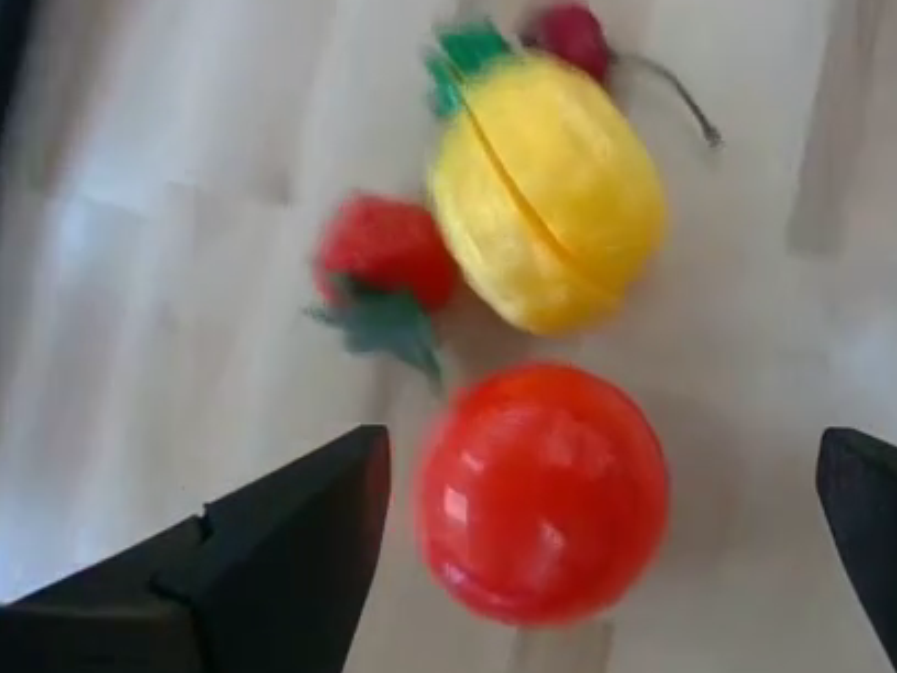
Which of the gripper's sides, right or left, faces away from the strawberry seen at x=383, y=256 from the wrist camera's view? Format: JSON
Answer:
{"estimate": "right"}
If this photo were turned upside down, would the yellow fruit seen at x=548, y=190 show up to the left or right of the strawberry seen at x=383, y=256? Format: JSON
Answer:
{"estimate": "left"}
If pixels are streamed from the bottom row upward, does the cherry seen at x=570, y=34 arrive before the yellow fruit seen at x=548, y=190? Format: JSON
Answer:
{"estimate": "no"}
